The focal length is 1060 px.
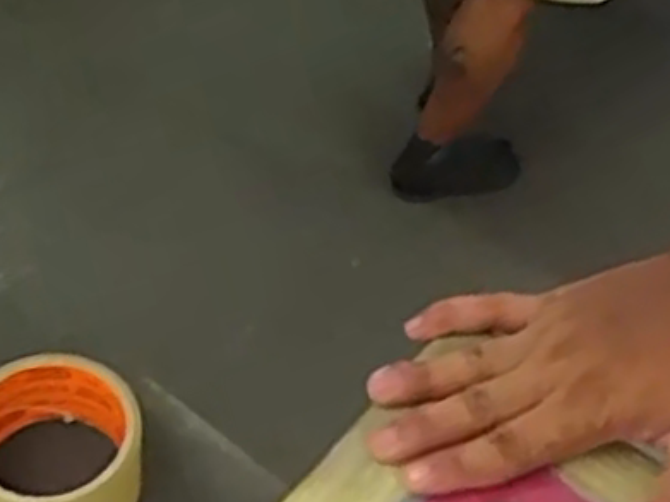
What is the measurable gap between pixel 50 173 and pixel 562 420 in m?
1.568

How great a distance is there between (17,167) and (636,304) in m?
1.543

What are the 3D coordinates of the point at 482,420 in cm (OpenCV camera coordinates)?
(6.2, 7.3, 49.2)

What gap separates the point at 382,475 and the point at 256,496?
0.318 feet

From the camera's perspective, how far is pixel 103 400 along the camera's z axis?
0.544m

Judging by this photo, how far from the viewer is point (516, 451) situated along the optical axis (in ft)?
1.592

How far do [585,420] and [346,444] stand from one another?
10.1 centimetres

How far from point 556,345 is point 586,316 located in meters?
0.019

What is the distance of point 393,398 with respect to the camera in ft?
1.660

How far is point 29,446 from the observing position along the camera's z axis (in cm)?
55.6

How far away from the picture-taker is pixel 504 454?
0.484 meters

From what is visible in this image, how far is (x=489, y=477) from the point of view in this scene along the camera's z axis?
0.482 meters

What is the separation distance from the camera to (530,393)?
498 millimetres

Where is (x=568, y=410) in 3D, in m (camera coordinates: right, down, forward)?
(0.097, 0.067, 0.487)

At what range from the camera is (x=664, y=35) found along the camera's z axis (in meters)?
2.157

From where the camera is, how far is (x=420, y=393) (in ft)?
1.666

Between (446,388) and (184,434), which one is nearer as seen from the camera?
(446,388)

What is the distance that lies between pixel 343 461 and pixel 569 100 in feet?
5.700

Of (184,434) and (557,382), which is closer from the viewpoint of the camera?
(557,382)

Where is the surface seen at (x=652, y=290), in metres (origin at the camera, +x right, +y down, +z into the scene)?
(0.137, 0.016, 0.510)
